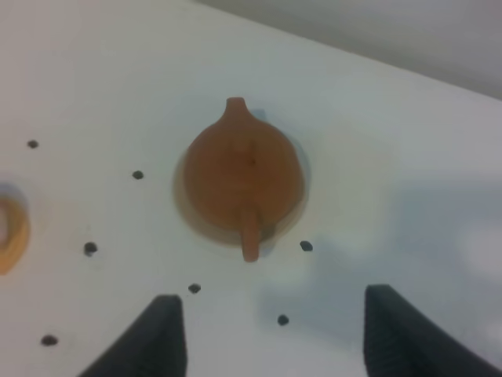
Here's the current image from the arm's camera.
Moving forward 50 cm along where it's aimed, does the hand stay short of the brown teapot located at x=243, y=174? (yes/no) No
